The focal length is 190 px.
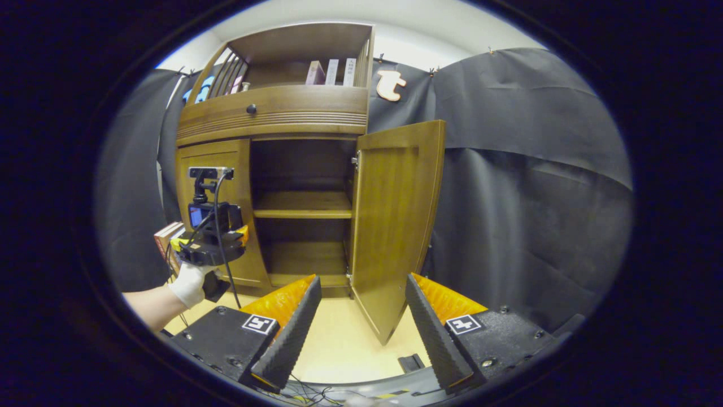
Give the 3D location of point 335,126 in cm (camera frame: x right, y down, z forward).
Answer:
(-6.1, -20.5, 36.3)

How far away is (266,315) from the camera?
78 mm

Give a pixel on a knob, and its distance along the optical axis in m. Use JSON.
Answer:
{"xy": [251, 108], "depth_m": 0.292}

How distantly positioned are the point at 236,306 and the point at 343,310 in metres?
0.382

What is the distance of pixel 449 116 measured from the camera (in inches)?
33.03

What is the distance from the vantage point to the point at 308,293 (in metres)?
0.114

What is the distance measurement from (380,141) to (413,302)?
0.869 feet

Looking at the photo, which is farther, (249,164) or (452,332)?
(249,164)

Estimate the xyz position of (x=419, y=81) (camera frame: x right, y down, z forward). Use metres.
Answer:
(0.383, -0.961, 0.873)

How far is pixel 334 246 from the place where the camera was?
0.744 metres

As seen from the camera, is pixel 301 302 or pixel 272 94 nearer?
pixel 301 302

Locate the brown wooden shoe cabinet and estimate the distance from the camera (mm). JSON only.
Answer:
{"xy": [282, 113], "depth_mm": 324}

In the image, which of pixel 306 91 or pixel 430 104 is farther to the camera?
pixel 430 104

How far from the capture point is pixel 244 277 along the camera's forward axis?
0.441 meters

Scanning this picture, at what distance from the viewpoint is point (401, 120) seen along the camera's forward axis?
93.0 cm

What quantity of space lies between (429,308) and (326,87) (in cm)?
47.3

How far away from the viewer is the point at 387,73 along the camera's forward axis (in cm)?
81.3

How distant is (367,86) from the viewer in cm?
35.2

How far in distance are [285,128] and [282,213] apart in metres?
0.234
